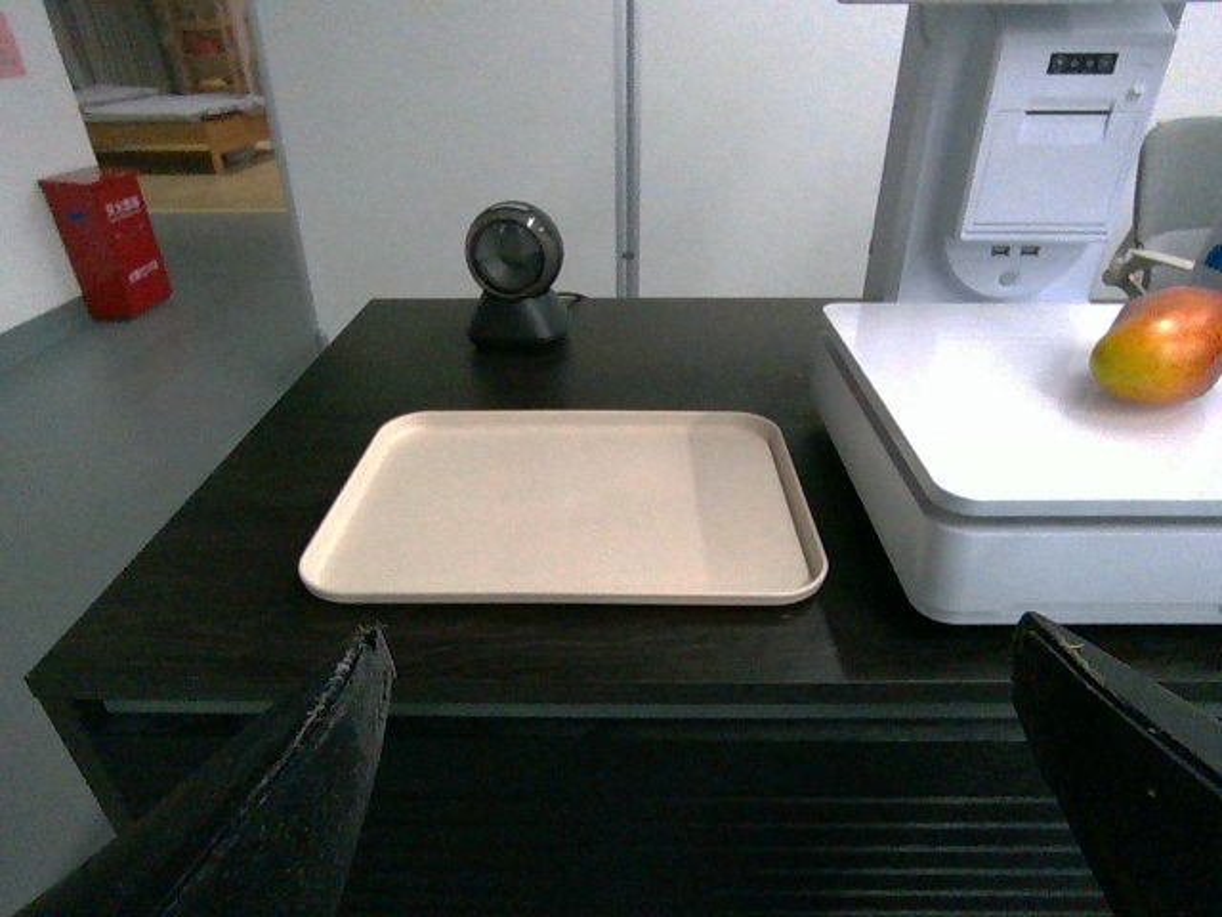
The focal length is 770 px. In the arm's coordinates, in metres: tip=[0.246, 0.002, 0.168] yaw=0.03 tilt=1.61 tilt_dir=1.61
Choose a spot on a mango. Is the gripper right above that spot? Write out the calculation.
Mango: at (1158, 346)
Going straight down, the gripper lands: below the picture
Offset right in the picture ~ 0.275 m
Offset up in the picture ~ 0.313 m
Picture right, in the arm's axes = (cos(yaw), sin(yaw)) = (cos(0.03), sin(0.03)) = (1.000, 0.030)
Picture up, in the arm's axes = (-sin(yaw), cos(yaw)) = (-0.030, 1.000)
Move = offset right * picture right + offset up * picture up = 0.275 * (1.000, 0.030) + 0.313 * (-0.030, 1.000) = (0.266, 0.321) m
Goal = tip + move = (0.246, 0.002) + (0.266, 0.321) = (0.512, 0.323) m
Distance to move = sqrt(0.266**2 + 0.321**2) = 0.417 m
Lined up (within 0.02 m)? 0.417 >= 0.02, so no
